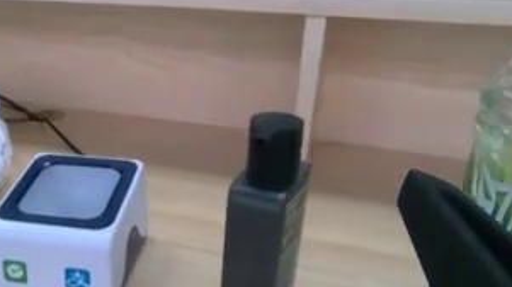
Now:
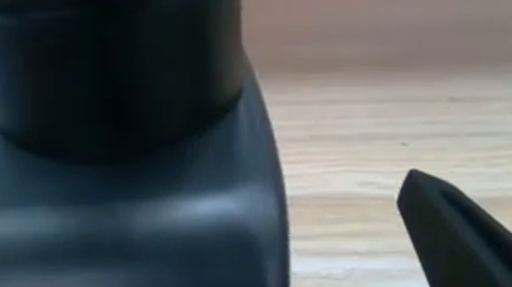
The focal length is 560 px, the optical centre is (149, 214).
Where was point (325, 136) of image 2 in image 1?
[349, 222]
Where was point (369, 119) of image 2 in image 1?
[372, 219]
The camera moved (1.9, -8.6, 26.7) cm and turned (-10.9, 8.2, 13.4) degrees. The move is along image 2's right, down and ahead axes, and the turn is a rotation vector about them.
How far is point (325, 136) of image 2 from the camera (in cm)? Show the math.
Same point in image 1: (349, 222)
Lens distortion: small
Without the rotation = (349, 222) rotated by (10.9, -8.2, -13.4) degrees = (251, 80)
Shift in x = 251 - 325 = -74 px
Pixels from centre = 251 - 149 = 102 px
Depth = (focal length * move right - pixels from centre * move ahead) / shift = (560 * 1.9 - 102 * 26.7) / (-74) = (1064 - 2723.4) / (-74) = -1659.4 / (-74) = 22.4 cm
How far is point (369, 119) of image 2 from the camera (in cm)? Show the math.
Same point in image 1: (372, 219)
Lens distortion: small
Without the rotation = (372, 219) rotated by (10.9, -8.2, -13.4) degrees = (271, 72)
Shift in x = 271 - 369 = -98 px
Pixels from centre = 271 - 149 = 122 px
Depth = (focal length * move right - pixels from centre * move ahead) / shift = (560 * 1.9 - 122 * 26.7) / (-98) = (1064 - 3257.4) / (-98) = -2193.4 / (-98) = 22.4 cm
